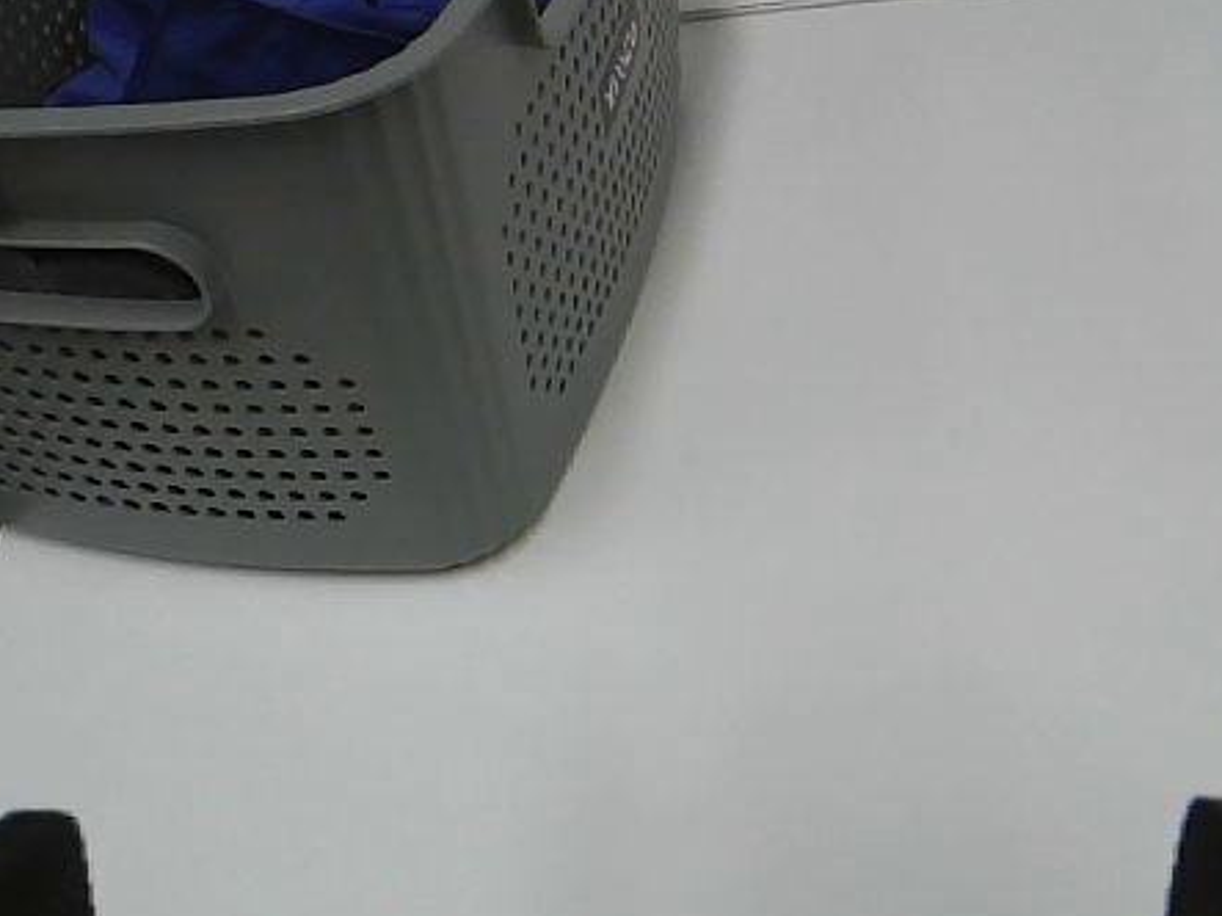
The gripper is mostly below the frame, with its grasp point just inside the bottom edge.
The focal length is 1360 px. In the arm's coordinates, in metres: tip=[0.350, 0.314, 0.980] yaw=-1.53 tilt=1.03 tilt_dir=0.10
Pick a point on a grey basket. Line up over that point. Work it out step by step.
Grey basket: pixel (252, 357)
Going straight down, the gripper lands: below the image
Offset right in the image: about -0.121 m
Offset up in the image: about 0.234 m
Image right, in the arm's axes = (cos(yaw), sin(yaw)) = (cos(-1.53), sin(-1.53)) = (0.041, -0.999)
Image up, in the arm's axes = (-sin(yaw), cos(yaw)) = (0.999, 0.041)
Move = offset right * image right + offset up * image up = -0.121 * (0.041, -0.999) + 0.234 * (0.999, 0.041) = (0.229, 0.130) m
Target = tip + move = (0.350, 0.314) + (0.229, 0.130) = (0.579, 0.444) m
Distance to move = sqrt(0.229^2 + 0.130^2) = 0.263 m
Already lined up (within 0.02 m)? 0.263 >= 0.02, so no
